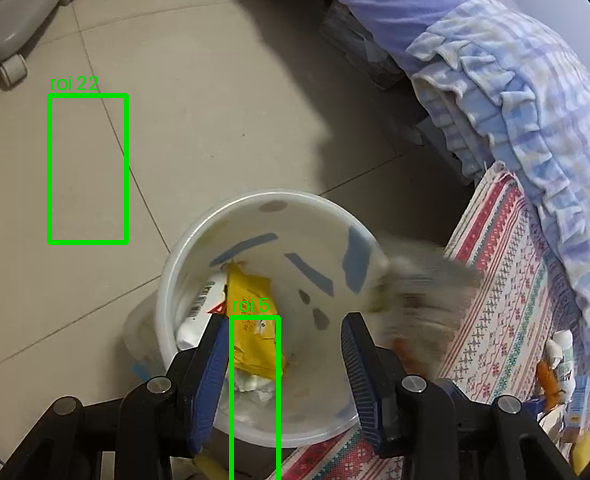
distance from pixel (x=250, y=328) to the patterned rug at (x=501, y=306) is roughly 28.2 centimeters
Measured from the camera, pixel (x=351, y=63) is 85.7 centimeters away.
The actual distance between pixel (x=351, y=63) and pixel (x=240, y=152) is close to 46.9 centimeters.
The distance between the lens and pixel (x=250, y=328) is 34.1 centimeters.
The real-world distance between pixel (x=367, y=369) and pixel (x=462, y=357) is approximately 26.4 centimeters.
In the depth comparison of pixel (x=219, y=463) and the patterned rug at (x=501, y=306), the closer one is the patterned rug at (x=501, y=306).
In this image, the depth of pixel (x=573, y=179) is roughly 37.4 centimeters.
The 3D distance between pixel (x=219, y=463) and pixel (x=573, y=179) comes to 69.9 centimeters.
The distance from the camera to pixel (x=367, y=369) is 7.9 centimeters.
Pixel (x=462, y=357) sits 28.5 centimeters from the camera.
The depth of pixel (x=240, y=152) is 63.7 centimeters.
